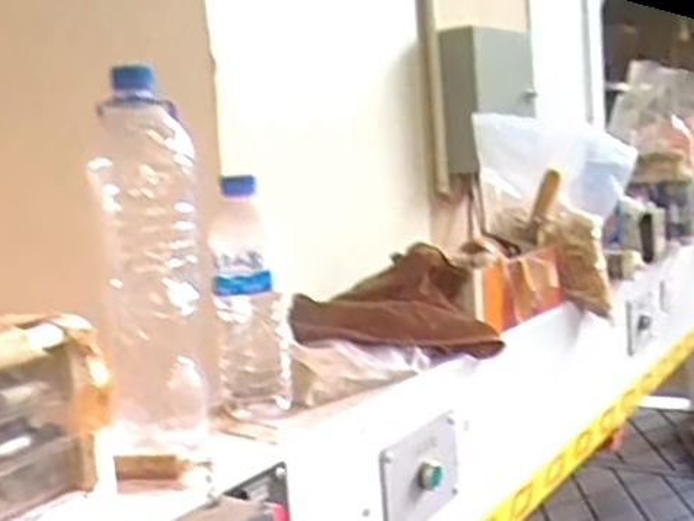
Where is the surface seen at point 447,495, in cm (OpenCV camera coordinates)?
(10.6, 24.9, 90.4)

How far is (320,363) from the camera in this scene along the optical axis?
83.1cm

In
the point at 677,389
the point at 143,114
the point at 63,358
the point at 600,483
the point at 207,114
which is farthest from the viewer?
the point at 207,114

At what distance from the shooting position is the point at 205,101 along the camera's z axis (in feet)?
7.971

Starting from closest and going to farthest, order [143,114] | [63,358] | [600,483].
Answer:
1. [63,358]
2. [143,114]
3. [600,483]

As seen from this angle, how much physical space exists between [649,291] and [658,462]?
49.0 centimetres

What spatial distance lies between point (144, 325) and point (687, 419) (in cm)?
179.7

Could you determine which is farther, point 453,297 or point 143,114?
point 453,297

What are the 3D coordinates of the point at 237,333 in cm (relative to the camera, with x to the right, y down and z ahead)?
(-9.6, 6.5, 76.0)

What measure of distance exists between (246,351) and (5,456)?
26.2cm

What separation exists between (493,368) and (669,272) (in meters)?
0.514

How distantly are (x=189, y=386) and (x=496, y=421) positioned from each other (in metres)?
0.966

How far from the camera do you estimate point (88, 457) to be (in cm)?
58.5

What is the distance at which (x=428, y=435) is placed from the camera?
0.880 meters

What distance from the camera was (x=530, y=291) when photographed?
3.573 ft

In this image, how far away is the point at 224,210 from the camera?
0.773m

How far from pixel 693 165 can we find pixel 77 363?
1.646m

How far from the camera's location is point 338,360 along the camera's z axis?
0.843m

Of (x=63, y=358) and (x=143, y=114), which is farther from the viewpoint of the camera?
(x=143, y=114)

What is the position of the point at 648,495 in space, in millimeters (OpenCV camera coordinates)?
(595, 464, 1673)

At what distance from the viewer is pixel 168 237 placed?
2.258 ft

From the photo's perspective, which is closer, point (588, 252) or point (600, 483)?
point (588, 252)

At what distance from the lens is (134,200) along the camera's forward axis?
0.679 meters
